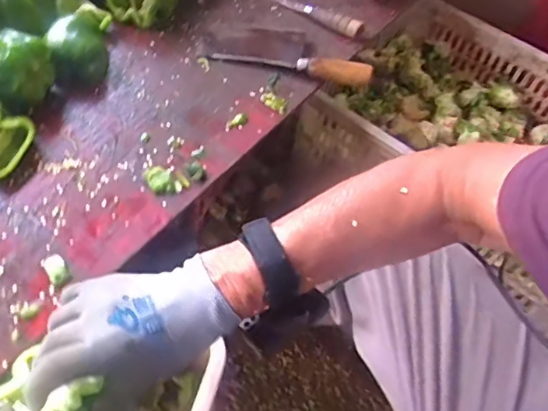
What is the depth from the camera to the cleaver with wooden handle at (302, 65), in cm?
76.1
